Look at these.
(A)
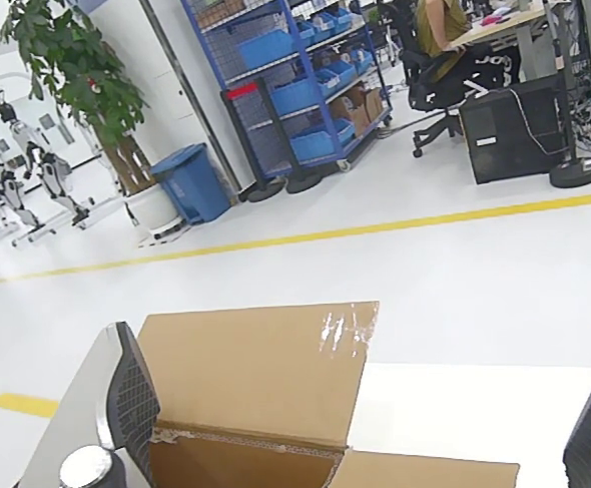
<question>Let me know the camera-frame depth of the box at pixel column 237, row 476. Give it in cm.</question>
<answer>43 cm</answer>
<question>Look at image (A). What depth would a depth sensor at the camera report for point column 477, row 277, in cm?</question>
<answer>181 cm</answer>
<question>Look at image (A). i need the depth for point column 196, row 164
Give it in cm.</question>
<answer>387 cm</answer>
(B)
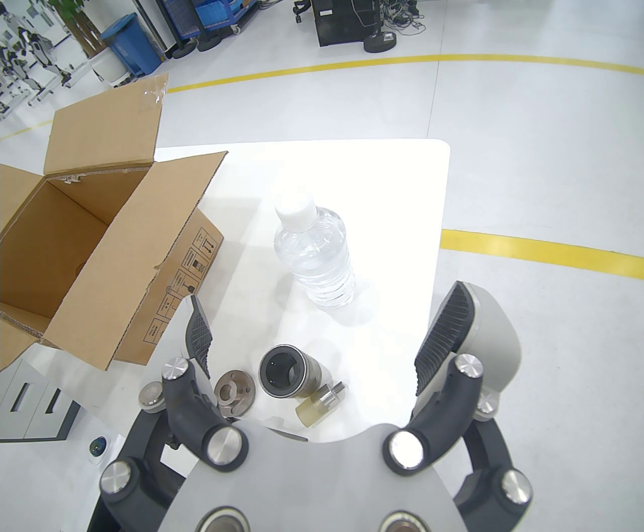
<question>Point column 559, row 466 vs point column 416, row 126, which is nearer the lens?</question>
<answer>point column 559, row 466</answer>
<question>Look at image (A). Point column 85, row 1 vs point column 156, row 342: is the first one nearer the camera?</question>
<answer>nope</answer>
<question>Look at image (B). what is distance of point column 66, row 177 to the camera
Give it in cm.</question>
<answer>38 cm</answer>
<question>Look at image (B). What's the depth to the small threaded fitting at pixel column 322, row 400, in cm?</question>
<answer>26 cm</answer>
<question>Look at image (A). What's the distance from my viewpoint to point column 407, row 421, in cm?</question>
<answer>53 cm</answer>
